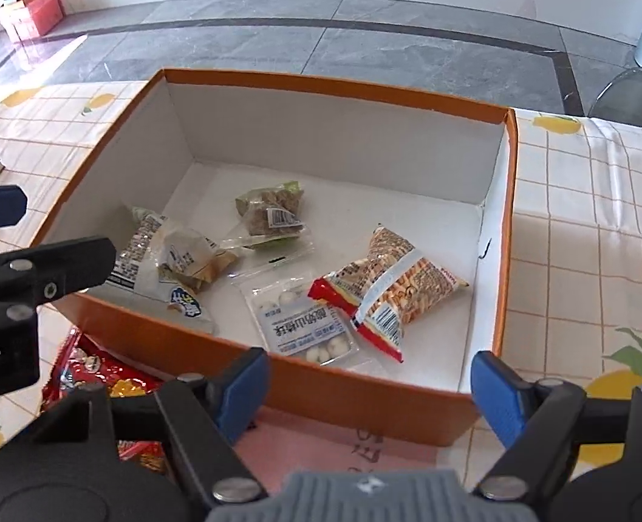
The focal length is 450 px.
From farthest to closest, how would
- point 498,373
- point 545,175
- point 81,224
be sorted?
point 545,175, point 81,224, point 498,373

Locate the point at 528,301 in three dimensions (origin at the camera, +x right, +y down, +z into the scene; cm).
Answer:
(16.1, 3.2, 32.8)

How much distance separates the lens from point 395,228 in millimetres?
373

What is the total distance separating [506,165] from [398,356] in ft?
0.467

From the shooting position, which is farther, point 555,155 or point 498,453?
point 555,155

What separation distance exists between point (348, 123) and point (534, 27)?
1.341 metres

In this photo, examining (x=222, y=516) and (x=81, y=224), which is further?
(x=81, y=224)

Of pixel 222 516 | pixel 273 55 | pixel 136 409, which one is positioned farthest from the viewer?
pixel 273 55

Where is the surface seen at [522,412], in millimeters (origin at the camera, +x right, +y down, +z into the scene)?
(45, 35, 92)

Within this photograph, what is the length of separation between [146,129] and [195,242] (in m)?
0.112

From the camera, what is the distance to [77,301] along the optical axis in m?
0.244

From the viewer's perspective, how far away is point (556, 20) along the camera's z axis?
1275 mm

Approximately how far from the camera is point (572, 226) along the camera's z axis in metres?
0.358

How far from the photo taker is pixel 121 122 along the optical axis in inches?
12.74

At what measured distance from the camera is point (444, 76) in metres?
1.137

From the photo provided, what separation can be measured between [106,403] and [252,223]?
27.0 centimetres

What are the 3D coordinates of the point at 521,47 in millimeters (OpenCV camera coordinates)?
(607, -665, 1202)

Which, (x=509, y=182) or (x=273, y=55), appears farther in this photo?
(x=273, y=55)

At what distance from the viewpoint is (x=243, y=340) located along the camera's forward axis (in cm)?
32.7

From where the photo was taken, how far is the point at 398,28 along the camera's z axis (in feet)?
4.223

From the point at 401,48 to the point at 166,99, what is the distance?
104.5 centimetres

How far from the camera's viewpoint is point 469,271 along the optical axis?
34.4 cm

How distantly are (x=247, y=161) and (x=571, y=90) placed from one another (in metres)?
1.084
